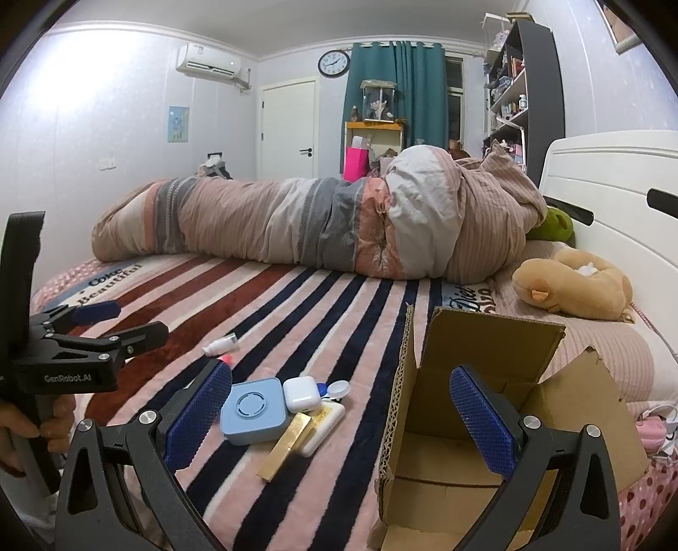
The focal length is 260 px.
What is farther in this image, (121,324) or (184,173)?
(184,173)

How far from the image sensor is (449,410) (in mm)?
240

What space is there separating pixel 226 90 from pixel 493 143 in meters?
3.225

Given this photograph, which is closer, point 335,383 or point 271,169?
point 335,383

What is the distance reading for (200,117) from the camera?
212.7 cm

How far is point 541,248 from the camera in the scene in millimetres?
597

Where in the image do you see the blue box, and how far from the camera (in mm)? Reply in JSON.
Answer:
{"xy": [254, 411], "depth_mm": 265}

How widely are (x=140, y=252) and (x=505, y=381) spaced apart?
1066 millimetres

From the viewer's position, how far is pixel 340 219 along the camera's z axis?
2.091 ft

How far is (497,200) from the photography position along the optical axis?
1.685 ft

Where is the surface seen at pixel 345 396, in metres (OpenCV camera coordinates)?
(0.009, 0.146, 0.332)

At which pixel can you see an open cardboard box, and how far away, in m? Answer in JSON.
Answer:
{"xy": [433, 402], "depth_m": 0.243}

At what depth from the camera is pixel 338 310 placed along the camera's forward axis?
1.784 ft

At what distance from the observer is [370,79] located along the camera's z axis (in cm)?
222.7

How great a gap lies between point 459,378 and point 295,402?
22.8cm

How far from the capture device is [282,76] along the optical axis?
2.560m

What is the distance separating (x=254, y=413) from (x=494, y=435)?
0.261m

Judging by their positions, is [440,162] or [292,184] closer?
[440,162]

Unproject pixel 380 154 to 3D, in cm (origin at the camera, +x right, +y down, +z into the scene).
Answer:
(45.8, -147.8, 257.8)
